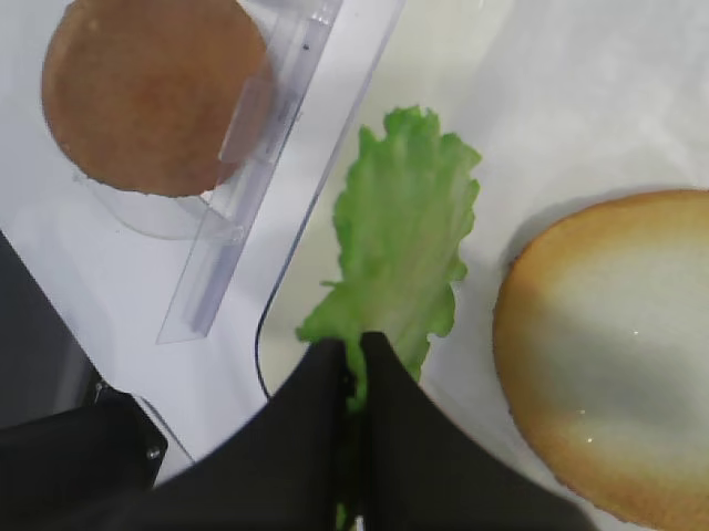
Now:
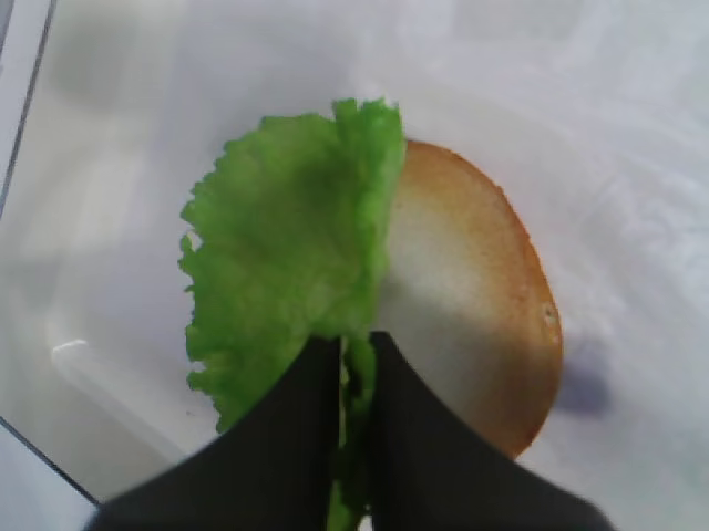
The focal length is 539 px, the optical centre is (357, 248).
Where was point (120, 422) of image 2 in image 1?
hidden
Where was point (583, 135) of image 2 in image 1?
out of view
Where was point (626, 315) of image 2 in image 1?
out of view
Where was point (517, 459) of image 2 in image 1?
on the gripper
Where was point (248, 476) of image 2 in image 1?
on the gripper
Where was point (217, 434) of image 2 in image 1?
on the gripper
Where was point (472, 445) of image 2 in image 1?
on the gripper
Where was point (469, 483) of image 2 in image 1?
on the gripper
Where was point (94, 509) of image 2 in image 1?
on the gripper
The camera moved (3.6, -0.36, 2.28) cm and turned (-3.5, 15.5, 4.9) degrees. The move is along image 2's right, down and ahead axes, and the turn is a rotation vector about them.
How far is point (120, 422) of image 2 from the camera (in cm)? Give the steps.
In image 1: hidden, so can't triangulate
Depth by eye ≈ 21.1 cm
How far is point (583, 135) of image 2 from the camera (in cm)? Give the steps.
In image 1: out of view, so can't triangulate
Depth by eye ≈ 13.7 cm
